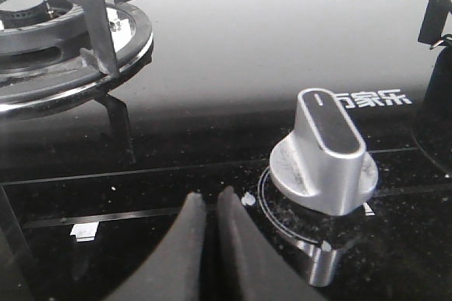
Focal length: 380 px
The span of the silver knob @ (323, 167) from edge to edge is 4 centimetres.
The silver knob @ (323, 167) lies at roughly 14 centimetres from the camera.
